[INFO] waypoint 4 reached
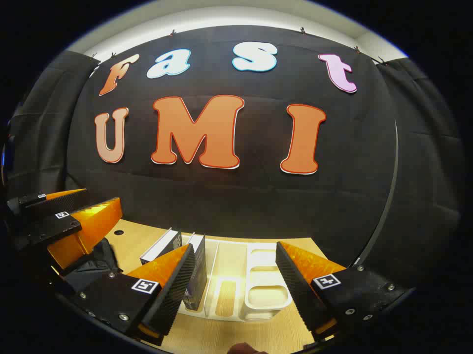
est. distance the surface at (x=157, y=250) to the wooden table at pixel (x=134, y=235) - 492 millimeters
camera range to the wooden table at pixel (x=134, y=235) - 588 millimeters
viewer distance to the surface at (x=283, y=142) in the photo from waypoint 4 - 522 millimeters
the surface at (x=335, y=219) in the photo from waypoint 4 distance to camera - 593 millimeters
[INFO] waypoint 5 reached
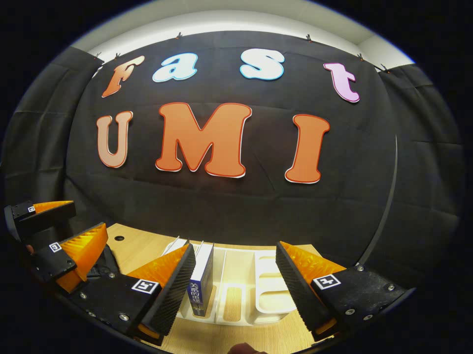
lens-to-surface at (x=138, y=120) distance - 542 millimeters
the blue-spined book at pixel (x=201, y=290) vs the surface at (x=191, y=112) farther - the surface at (x=191, y=112)
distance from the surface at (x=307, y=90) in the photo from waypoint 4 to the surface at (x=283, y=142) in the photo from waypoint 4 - 254 millimeters
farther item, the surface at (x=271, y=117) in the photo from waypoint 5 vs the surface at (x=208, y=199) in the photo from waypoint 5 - the surface at (x=208, y=199) in the photo from waypoint 5
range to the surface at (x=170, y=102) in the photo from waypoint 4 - 506 millimeters
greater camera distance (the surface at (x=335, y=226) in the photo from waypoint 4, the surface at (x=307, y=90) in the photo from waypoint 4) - the surface at (x=335, y=226) in the photo from waypoint 4
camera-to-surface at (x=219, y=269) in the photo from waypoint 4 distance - 403 millimeters
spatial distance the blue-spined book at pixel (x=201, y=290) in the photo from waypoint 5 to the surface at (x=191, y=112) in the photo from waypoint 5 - 600 millimeters
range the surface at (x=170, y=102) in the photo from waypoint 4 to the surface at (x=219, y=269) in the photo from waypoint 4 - 681 millimeters
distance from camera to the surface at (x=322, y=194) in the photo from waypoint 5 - 568 millimeters
